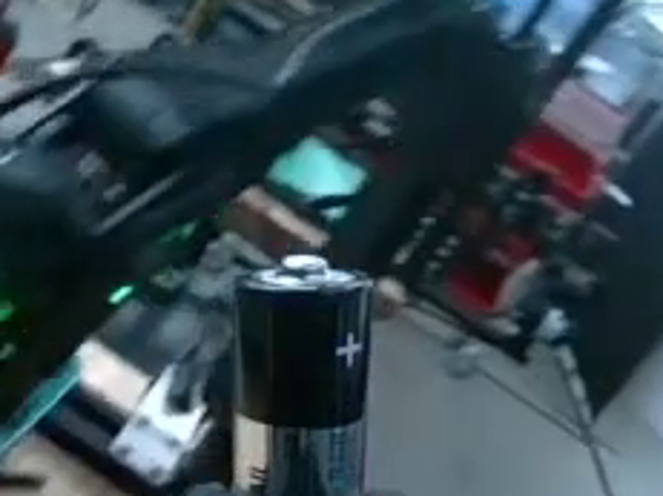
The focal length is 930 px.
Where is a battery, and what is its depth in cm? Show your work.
Pixel: (305, 299)
Opposite edges: (235, 484), (361, 489)
Size in pixels = √((361 - 235)² + (489 - 484)²) = 126 px
Actual size ≈ 1.3 cm
Depth = focal length × actual size / size in pixels = 930 × 1.3 / 126 = 9.6 cm
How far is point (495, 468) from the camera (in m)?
3.555
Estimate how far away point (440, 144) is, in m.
0.575
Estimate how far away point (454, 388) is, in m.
4.047
